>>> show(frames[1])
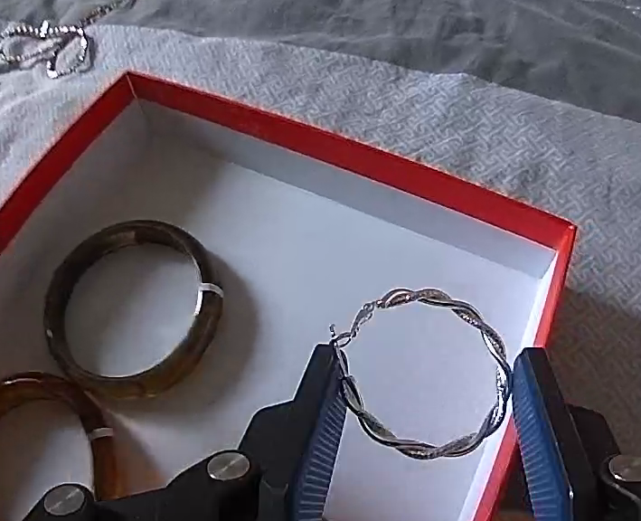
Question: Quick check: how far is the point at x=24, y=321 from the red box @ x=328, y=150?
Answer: 14.7 centimeters

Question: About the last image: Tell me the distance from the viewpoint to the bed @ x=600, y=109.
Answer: 26.1 centimeters

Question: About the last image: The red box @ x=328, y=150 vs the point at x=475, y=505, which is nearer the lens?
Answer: the point at x=475, y=505

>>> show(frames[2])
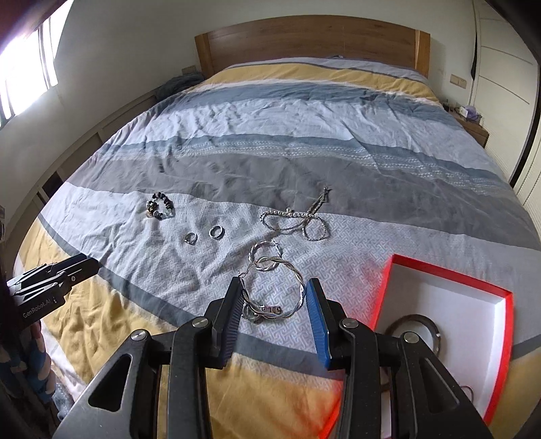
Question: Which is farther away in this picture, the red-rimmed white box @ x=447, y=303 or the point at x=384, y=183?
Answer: the point at x=384, y=183

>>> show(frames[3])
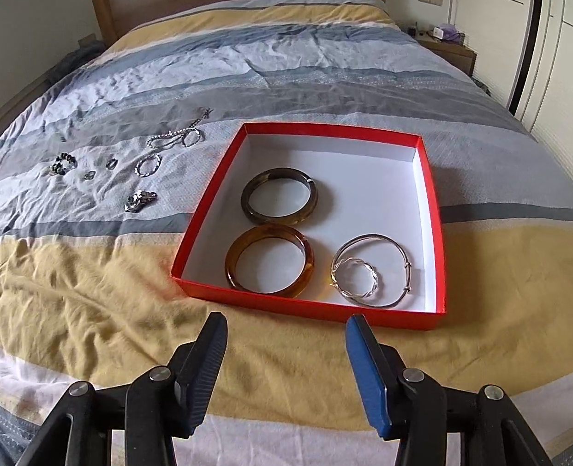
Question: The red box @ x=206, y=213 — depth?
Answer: 25.3 centimeters

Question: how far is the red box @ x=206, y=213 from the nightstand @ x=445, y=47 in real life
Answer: 168.4 centimeters

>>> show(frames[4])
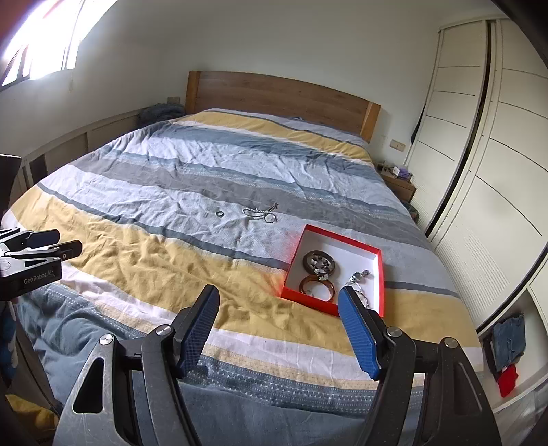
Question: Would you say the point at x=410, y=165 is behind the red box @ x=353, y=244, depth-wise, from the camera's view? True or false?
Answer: true

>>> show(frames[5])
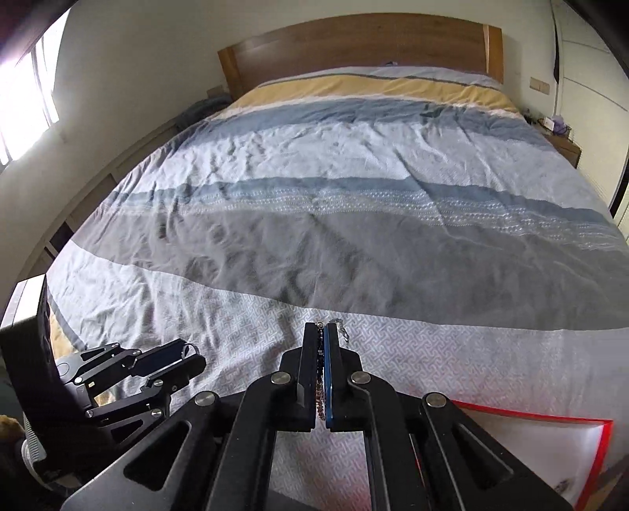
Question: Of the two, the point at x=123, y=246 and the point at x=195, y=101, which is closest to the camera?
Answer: the point at x=123, y=246

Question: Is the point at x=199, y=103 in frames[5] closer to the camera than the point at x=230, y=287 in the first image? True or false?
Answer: false

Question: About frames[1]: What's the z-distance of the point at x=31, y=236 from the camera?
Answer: 21.7 centimeters

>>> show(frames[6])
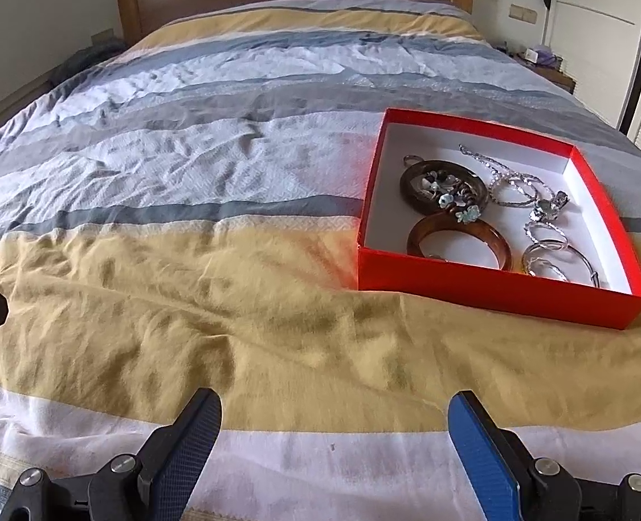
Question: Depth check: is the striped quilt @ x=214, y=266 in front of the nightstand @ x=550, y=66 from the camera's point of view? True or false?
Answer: true

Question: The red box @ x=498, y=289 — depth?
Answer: 18.2 centimeters

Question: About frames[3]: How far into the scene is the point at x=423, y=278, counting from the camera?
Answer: 22.1 centimeters

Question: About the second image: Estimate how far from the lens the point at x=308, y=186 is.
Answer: 32.9 centimeters

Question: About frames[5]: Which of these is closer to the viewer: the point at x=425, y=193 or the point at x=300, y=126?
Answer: the point at x=425, y=193

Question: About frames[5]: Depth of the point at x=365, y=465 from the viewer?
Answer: 13.6 centimeters

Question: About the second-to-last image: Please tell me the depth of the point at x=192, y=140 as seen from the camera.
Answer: 91.0 centimeters

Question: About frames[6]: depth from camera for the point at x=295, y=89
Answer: 50.2 centimeters

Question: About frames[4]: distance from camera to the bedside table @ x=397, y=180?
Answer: 164.4 centimeters

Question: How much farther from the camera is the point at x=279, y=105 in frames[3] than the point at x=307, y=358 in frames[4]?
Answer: 12.1 centimeters

